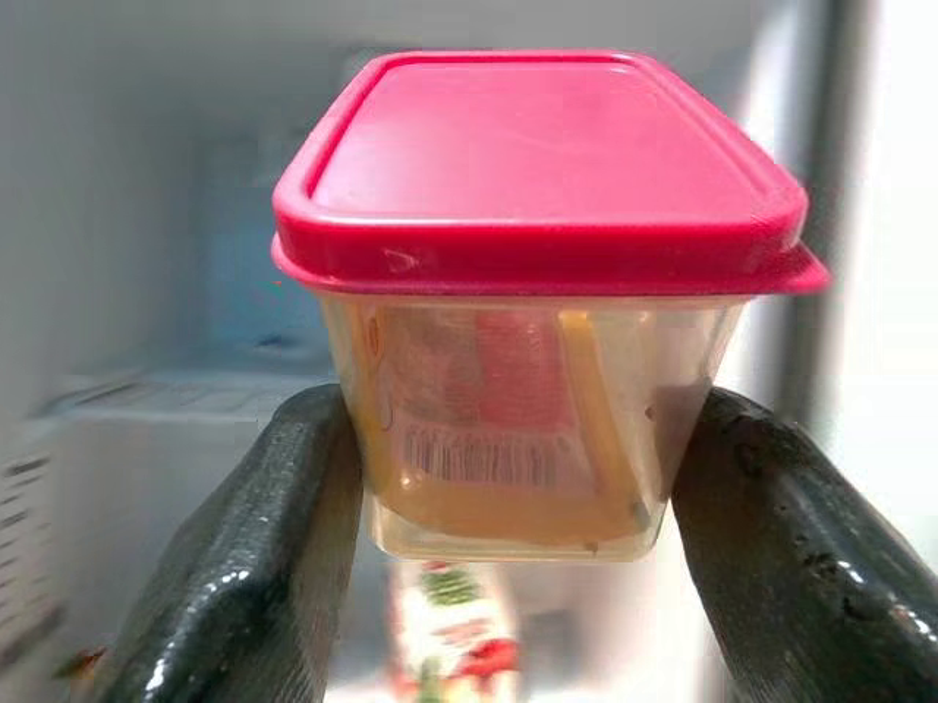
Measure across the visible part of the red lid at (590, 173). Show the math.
Actual size ≈ 6.2 cm
Endpoints: (285, 173), (787, 173)
Apparent size = 787 - 285 = 502 px
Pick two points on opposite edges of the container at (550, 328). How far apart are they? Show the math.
Actual size ≈ 9.7 cm
Endpoints: (550, 51), (550, 558)
Apparent size = 558 - 51 = 507 px
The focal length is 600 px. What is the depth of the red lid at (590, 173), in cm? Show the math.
Depth = focal length * actual size / apparent size = 600 * 6.2 / 502 = 7.4 cm
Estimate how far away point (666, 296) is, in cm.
6.4
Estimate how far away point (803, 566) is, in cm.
6.1
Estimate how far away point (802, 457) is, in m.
0.069
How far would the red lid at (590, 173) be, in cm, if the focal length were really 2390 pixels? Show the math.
Depth = focal length * actual size / apparent size = 2390 * 6.2 / 502 = 29.5 cm
